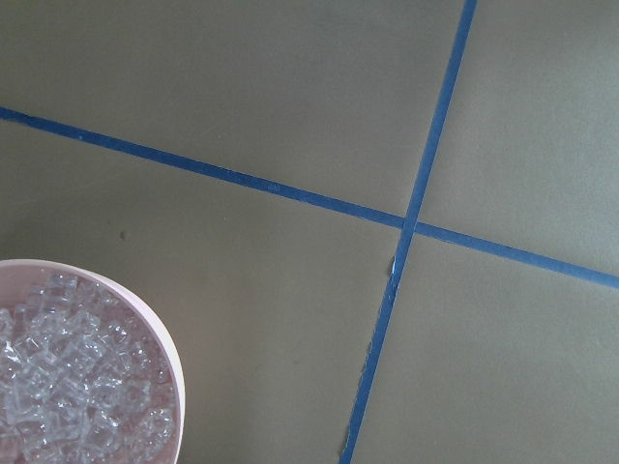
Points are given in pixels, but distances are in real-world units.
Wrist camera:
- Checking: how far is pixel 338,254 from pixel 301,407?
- About 13.6 cm, straight-line.
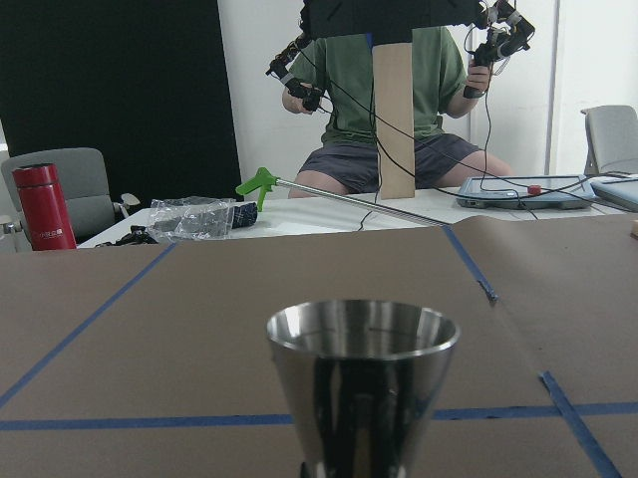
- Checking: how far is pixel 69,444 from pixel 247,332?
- About 16.4 cm, straight-line.
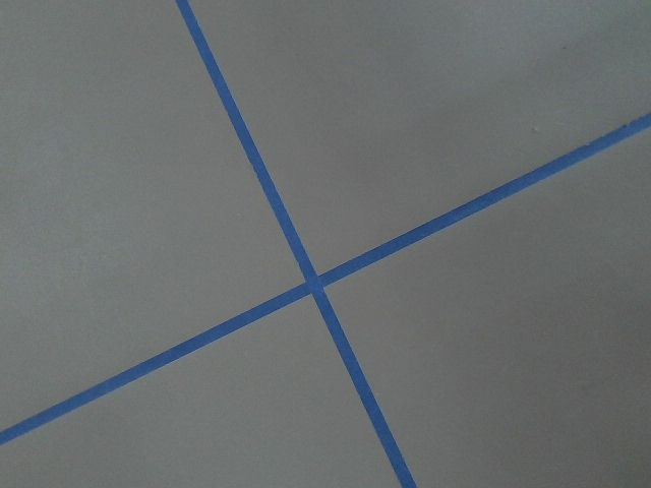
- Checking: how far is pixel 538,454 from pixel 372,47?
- About 33.8 cm, straight-line.
